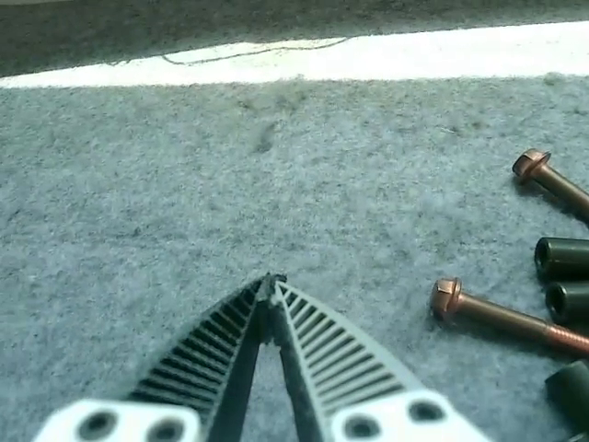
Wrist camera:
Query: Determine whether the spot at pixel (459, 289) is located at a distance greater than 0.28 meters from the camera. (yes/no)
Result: No.
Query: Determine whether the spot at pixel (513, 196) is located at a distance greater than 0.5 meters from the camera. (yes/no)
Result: No.
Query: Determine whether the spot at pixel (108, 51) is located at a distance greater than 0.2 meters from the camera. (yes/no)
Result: Yes.
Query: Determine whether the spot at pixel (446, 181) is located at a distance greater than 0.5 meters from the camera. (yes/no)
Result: No.
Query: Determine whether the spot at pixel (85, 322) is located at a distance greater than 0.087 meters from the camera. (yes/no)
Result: Yes.
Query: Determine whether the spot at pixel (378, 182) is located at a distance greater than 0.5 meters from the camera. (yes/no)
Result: No.
